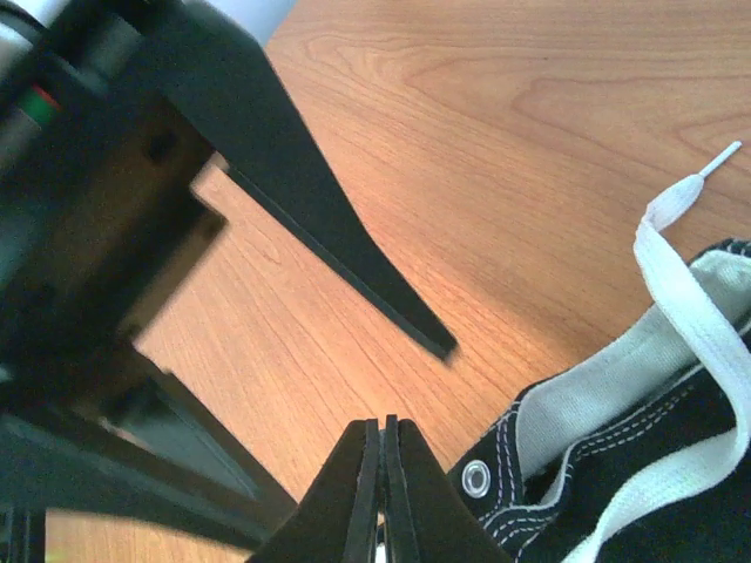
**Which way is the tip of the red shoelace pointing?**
The lace is white, tip toward upper right.

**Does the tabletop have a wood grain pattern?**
Yes, the tabletop shows a wood grain pattern.

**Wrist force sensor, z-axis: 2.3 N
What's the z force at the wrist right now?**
The wrist z-axis force reads 2.3 N.

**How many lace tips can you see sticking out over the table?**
There is one lace tip visible over the table.

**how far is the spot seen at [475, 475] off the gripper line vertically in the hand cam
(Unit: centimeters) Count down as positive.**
3.5

